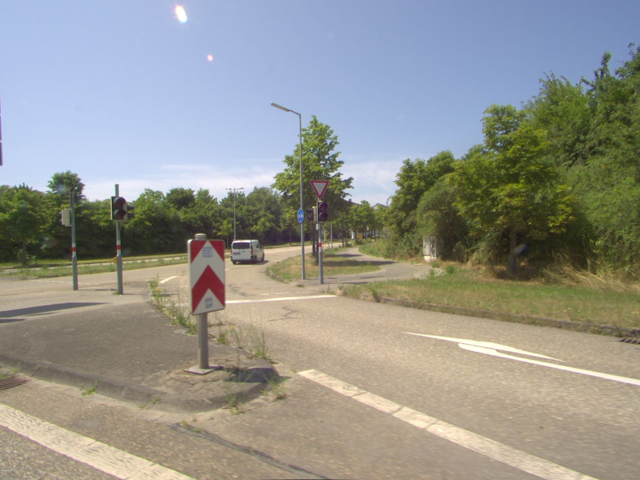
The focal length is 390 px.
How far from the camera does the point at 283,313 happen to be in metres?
8.95

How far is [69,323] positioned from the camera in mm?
7022

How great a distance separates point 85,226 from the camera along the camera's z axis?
48351mm

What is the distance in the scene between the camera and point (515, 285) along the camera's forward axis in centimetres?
1330

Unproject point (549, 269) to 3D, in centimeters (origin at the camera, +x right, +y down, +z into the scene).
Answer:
(908, 111, 1592)

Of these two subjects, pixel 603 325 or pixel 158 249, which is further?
pixel 158 249

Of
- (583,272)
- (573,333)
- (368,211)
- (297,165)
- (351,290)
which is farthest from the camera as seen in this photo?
(368,211)

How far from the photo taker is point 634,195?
502 inches

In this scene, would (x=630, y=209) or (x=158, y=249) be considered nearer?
(x=630, y=209)

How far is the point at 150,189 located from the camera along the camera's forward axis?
212ft

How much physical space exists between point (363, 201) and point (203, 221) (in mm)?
29589

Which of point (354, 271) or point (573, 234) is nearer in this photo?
point (573, 234)

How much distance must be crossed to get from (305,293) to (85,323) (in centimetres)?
711

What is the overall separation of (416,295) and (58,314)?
8619mm

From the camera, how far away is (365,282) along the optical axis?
15.5 metres

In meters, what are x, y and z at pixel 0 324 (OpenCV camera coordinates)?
(-6.17, 1.57, 7.33)

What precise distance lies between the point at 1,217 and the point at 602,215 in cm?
4455

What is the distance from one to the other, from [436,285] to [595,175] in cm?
1018

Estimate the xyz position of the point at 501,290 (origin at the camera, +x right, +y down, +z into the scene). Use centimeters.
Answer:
(516, 139, 1136)

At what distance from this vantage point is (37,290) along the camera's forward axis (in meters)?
14.4

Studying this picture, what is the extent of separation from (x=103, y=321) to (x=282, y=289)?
25.0 ft

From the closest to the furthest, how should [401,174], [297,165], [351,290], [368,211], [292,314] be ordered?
[292,314], [351,290], [297,165], [401,174], [368,211]

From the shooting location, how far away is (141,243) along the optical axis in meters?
58.3
